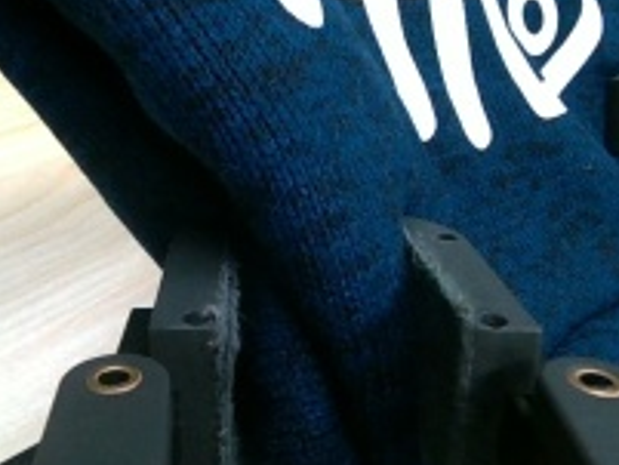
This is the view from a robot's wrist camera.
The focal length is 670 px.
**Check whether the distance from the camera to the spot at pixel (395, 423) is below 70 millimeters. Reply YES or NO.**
NO.

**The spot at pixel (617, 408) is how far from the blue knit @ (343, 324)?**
About 33 millimeters.

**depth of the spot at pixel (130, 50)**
About 79 millimeters.

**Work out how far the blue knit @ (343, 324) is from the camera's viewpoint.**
About 88 millimeters.

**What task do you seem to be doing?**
Grasping or handling a garment

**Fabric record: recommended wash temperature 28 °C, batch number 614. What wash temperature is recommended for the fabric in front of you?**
The recommended wash temperature is 28 °C.

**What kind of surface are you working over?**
A light, wood-grained surface

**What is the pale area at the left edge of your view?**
It is a light surface with a wood-like grain.

